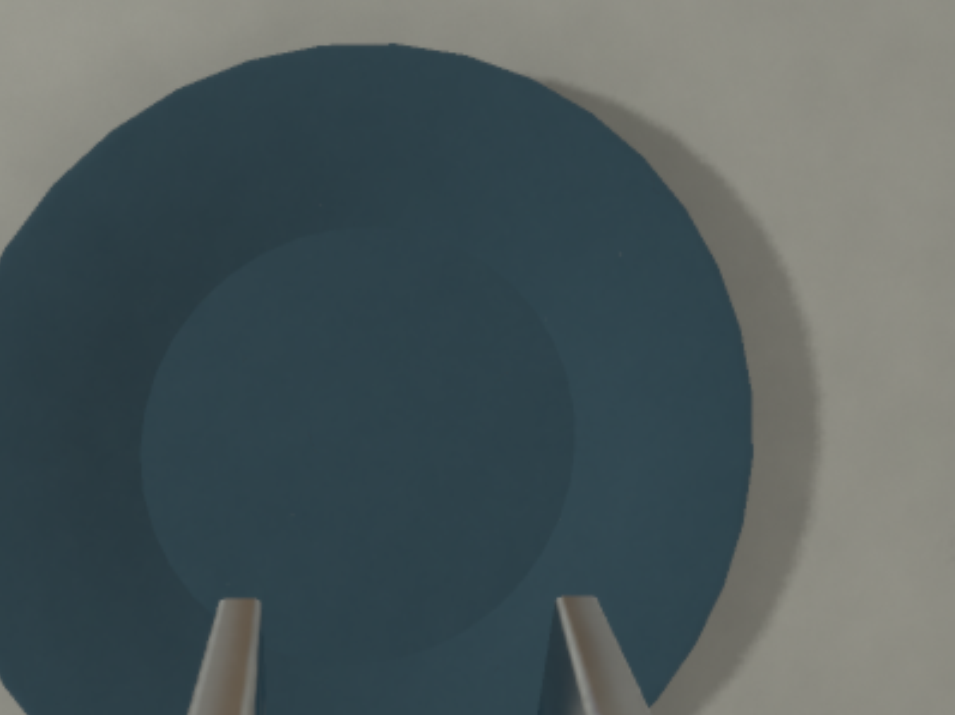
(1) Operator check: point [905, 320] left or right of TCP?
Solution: right
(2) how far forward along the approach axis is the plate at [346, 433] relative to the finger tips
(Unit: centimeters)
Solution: 13.1 cm
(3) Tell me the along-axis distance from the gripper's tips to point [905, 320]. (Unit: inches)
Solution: 6.8 in
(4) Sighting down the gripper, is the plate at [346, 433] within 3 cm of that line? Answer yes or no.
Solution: no
